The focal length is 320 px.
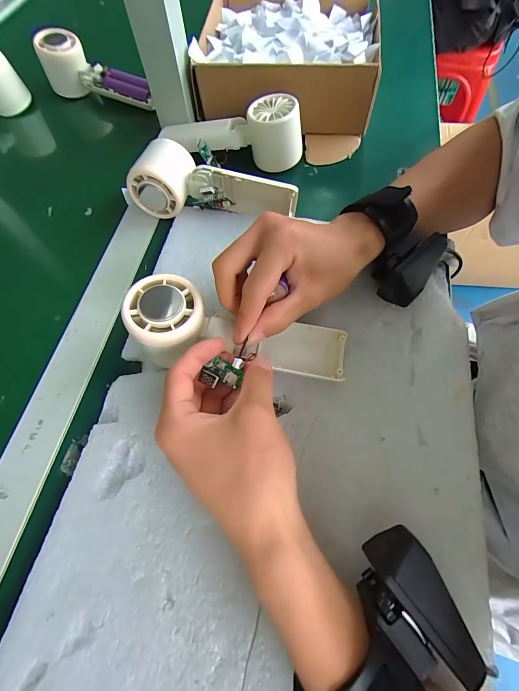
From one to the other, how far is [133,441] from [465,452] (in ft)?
0.792

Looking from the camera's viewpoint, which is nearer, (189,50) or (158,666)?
(158,666)

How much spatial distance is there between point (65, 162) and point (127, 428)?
49.4 cm

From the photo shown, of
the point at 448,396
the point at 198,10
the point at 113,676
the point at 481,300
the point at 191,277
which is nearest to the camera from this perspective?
the point at 113,676

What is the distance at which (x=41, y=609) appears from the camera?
197 mm

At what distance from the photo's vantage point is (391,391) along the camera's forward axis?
25.0 cm

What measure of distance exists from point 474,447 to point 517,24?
1.473m

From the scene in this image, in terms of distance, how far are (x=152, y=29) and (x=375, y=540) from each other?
47.0 centimetres

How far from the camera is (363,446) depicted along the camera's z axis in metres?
0.236

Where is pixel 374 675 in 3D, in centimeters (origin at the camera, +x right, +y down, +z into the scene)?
(4.8, 13.7, 13.5)

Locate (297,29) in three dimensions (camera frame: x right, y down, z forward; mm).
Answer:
(42, -358, 366)

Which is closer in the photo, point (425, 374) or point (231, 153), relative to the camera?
point (425, 374)

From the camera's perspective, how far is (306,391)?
25.6 cm

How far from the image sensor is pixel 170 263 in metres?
0.310

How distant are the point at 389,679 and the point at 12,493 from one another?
0.256 metres

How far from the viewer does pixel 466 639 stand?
0.526 feet

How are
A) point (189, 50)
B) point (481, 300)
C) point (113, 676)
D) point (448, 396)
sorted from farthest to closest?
point (481, 300)
point (189, 50)
point (448, 396)
point (113, 676)

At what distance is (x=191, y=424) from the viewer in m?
0.177

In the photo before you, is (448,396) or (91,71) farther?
(91,71)

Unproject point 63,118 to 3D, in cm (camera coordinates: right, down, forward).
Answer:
(-29.1, -33.7, 48.0)

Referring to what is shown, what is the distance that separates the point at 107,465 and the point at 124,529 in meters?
0.045

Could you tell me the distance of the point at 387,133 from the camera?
0.414m

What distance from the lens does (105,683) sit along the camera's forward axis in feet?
0.597
